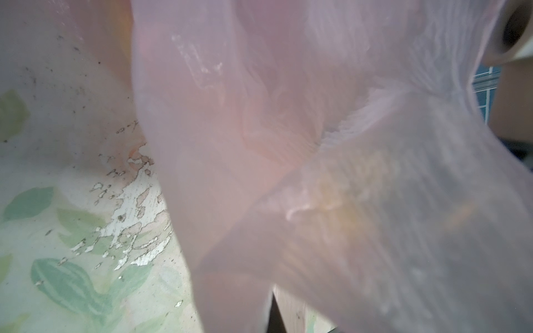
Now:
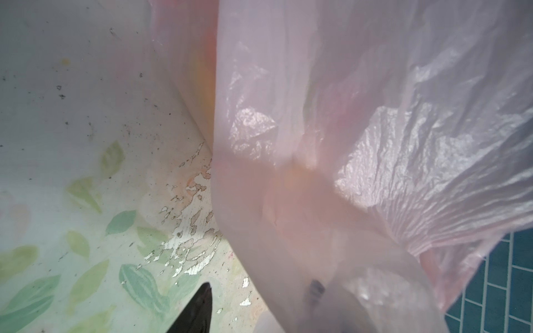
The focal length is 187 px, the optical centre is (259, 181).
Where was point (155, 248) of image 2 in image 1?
[86, 236]
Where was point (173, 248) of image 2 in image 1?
[114, 235]
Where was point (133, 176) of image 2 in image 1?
[45, 141]
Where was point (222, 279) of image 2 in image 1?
[180, 267]
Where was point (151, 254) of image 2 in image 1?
[80, 243]
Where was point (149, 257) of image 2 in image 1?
[78, 248]
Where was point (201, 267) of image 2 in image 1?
[153, 256]
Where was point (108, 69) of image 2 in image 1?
out of view
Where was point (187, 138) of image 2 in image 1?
[127, 98]
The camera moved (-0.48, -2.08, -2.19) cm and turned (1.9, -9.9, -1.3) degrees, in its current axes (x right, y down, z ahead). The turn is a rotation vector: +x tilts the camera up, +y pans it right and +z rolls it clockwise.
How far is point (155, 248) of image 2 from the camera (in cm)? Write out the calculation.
Same point in image 1: (86, 236)
Lens distortion: small
With the camera's turn undone = (86, 236) rotated by (-1.9, 9.9, 1.3) degrees = (136, 232)
Parallax in x = 136 - 155 = -19 px
Pixels from centre = 136 - 259 = -123 px
Depth = (focal length * move right - pixels from centre * move ahead) / parallax = (187 * (-0.48) - (-123) * (-2.19)) / (-19) = (-89.76 - 269.37) / (-19) = -359.13 / (-19) = 18.9 cm
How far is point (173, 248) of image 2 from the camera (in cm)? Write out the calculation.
Same point in image 1: (114, 235)
Lens distortion: small, but non-square pixels can throw off triangulation
Depth by eye ~ 19.8 cm
